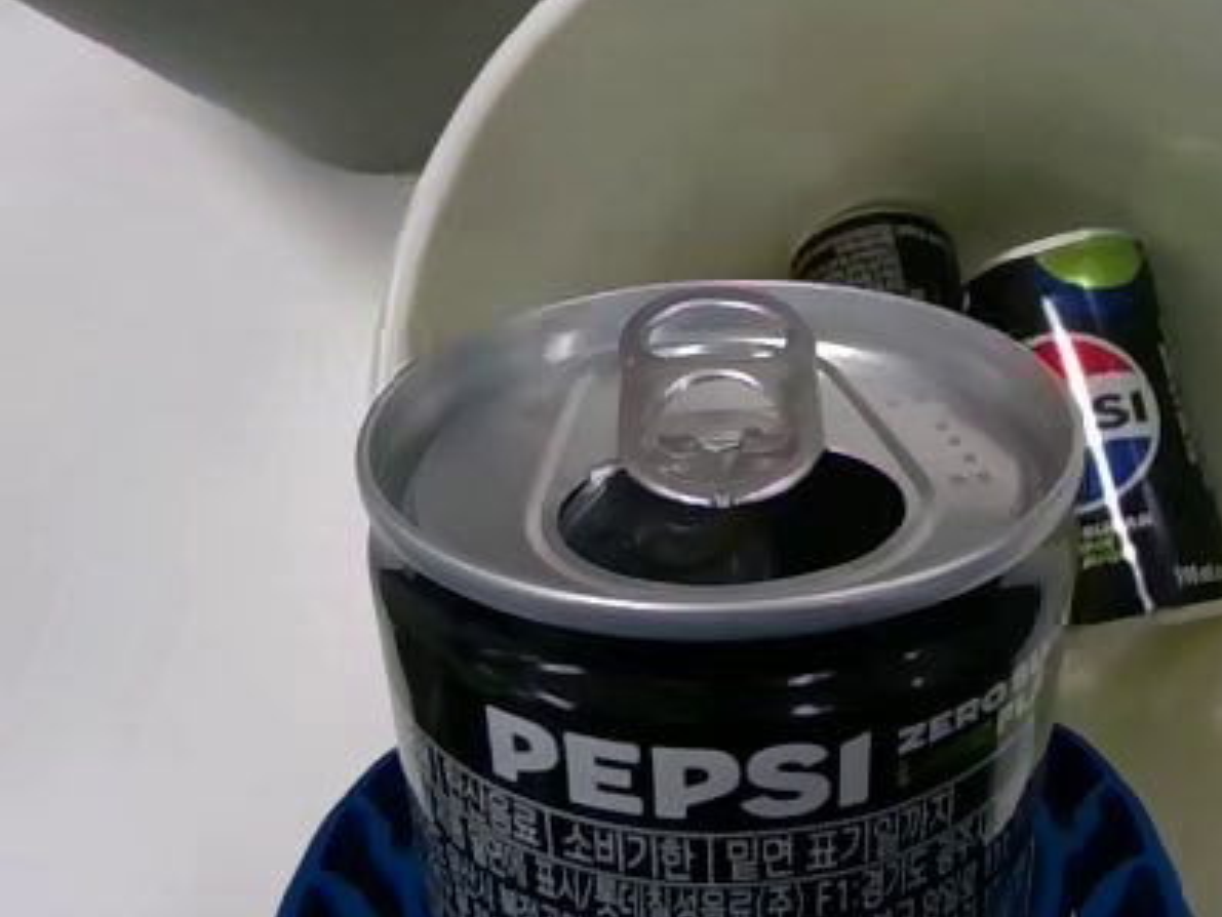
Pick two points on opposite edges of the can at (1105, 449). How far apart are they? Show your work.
Physical size ≈ 10.2 cm
Opposite edges: (1046, 241), (1154, 617)
Size in the image = sqrt((1154 - 1046)^2 + (617 - 241)^2) = 391 px
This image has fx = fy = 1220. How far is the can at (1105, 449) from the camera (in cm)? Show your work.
Depth = focal length * physical size / size in the image = 1220 * 10.2 / 391 = 31.8 cm
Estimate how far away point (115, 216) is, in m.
0.500
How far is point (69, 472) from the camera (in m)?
0.474
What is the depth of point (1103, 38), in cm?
26.9
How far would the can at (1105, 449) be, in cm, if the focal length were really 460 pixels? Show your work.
Depth = focal length * physical size / size in the image = 460 * 10.2 / 391 = 12.0 cm
